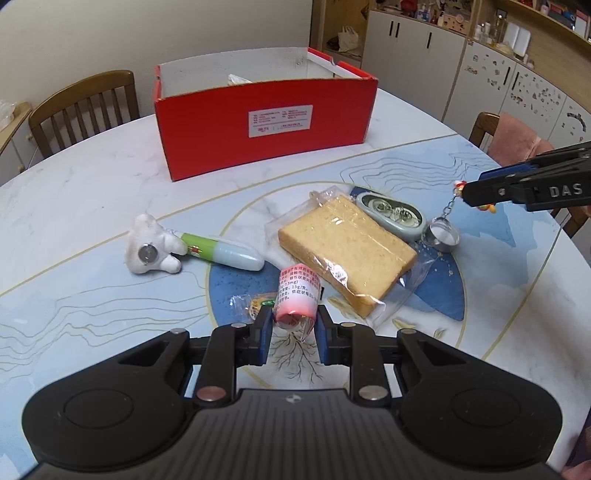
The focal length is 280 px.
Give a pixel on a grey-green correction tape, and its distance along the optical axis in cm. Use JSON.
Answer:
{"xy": [392, 212], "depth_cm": 28.3}

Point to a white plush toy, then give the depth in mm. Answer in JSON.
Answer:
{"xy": [148, 249], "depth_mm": 215}

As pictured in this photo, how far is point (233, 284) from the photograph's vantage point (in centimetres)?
23.3

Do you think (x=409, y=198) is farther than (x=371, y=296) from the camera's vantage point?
Yes

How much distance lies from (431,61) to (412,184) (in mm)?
2116

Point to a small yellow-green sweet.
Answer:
(259,301)

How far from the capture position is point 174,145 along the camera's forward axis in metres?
0.278

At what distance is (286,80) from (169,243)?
21.3 cm

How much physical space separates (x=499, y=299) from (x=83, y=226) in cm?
48.5

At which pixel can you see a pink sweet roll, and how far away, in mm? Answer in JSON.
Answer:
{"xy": [298, 295], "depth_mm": 136}

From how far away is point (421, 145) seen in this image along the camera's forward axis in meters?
0.422

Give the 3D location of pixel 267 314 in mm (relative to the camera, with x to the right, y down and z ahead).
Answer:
(-11, 32, 125)

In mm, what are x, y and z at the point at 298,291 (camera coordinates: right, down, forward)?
(3, 23, 137)

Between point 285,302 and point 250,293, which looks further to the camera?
point 250,293

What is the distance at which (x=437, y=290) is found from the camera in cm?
23.8

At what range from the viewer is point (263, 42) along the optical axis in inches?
39.81

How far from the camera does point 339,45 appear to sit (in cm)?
240.3

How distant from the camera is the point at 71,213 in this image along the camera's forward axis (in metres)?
0.276

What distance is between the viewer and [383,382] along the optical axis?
2.51 inches

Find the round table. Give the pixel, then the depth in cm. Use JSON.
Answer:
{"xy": [92, 185], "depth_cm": 31.2}

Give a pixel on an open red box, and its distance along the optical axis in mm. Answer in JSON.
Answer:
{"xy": [266, 122], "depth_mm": 305}

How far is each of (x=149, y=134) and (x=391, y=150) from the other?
1.314ft

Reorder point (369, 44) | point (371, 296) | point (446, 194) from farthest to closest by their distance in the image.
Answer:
1. point (369, 44)
2. point (446, 194)
3. point (371, 296)
